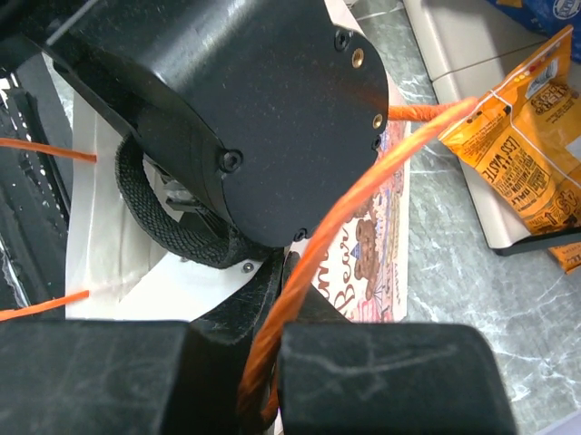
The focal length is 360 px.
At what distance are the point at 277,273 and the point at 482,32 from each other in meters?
0.477

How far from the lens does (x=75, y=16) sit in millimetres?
88

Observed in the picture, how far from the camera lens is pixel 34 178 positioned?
36.6 cm

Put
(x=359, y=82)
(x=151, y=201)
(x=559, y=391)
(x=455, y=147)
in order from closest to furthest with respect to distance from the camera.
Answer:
(x=359, y=82)
(x=151, y=201)
(x=455, y=147)
(x=559, y=391)

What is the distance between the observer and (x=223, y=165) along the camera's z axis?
79 mm

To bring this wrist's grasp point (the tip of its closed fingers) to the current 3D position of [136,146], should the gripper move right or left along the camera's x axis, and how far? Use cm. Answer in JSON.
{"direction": "left", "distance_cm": 5.5}

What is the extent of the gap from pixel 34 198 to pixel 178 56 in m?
0.390

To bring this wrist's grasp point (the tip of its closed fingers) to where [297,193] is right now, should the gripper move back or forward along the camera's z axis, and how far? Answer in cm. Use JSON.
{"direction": "back", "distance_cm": 5.6}

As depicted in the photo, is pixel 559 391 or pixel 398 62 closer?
pixel 398 62

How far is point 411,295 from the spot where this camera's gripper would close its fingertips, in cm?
34.6

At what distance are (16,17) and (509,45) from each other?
523mm

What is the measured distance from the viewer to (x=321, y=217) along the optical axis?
0.333 ft

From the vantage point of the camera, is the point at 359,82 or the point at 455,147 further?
the point at 455,147

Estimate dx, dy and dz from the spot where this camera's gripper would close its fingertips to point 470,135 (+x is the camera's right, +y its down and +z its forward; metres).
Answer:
(0.200, -0.108, 0.248)

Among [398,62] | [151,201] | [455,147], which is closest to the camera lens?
[151,201]

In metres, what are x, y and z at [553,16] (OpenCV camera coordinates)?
(0.280, -0.218, 0.387)

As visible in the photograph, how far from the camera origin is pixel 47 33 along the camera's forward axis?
92mm

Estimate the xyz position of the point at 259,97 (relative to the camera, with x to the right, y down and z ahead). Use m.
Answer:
(-0.008, -0.025, 0.075)

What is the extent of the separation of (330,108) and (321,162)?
14 mm

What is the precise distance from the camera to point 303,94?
0.080 m

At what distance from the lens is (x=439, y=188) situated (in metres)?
0.458

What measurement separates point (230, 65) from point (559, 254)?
536mm

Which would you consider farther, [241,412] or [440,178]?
[440,178]

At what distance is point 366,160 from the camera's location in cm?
10.3

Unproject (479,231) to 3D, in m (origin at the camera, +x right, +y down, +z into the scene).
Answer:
(0.241, 0.021, 0.469)

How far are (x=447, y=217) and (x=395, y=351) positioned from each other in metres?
0.466

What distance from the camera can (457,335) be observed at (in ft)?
0.110
